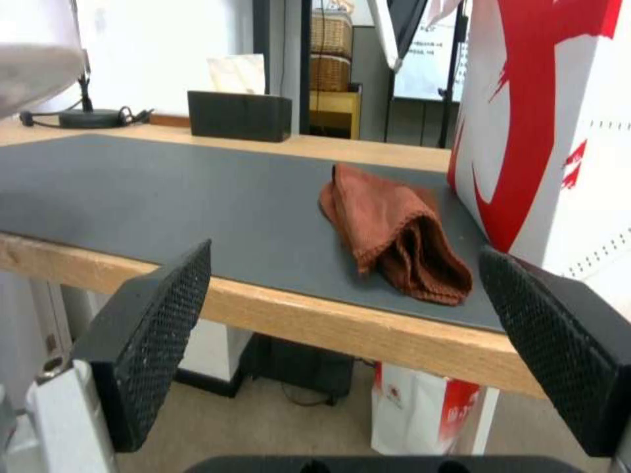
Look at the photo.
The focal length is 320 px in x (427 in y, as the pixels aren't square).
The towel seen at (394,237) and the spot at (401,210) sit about 2.5 cm from each other.
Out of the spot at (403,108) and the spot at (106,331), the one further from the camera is the spot at (403,108).
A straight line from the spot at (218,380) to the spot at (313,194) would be 93.5 cm long.
